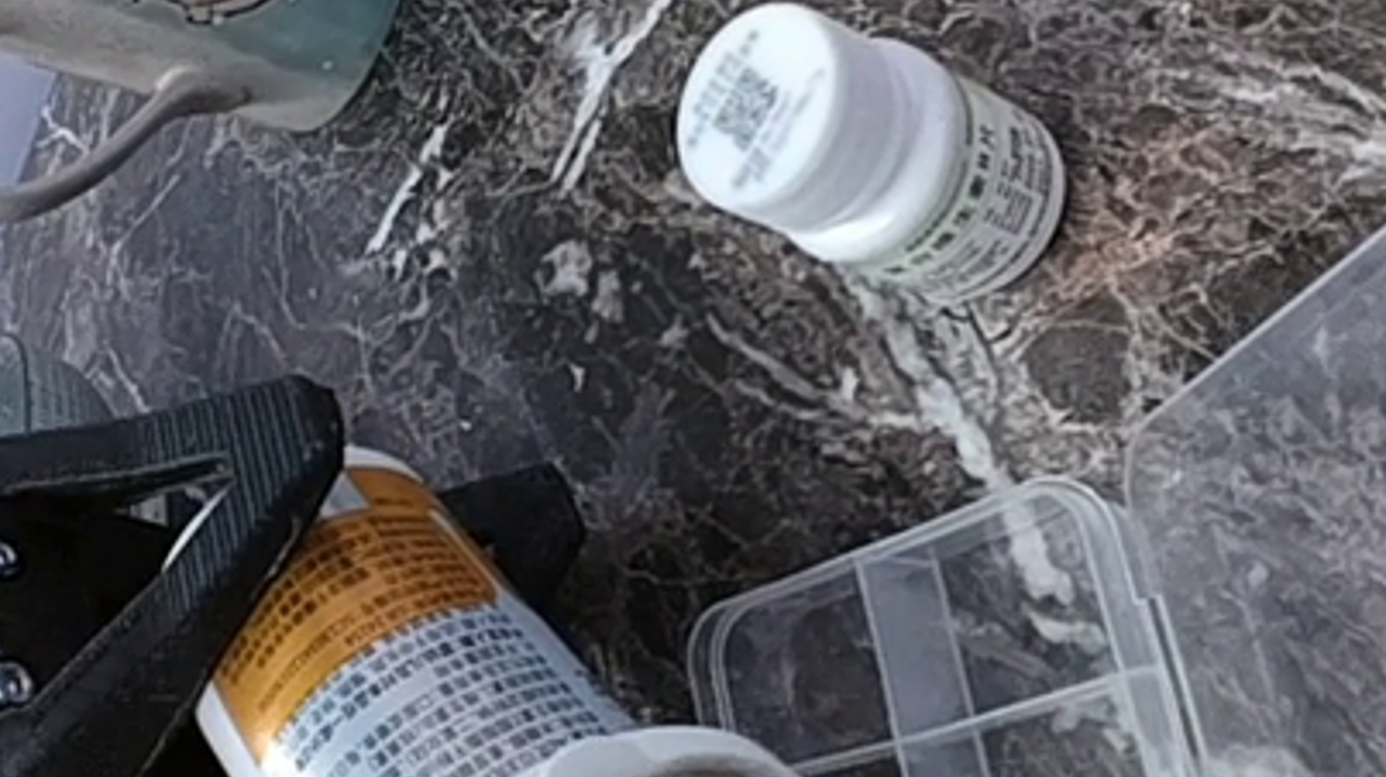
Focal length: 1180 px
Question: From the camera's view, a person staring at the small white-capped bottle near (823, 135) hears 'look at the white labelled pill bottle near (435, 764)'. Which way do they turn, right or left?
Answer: Left

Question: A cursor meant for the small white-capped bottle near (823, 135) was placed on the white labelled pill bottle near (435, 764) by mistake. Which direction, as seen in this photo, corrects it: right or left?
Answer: Right

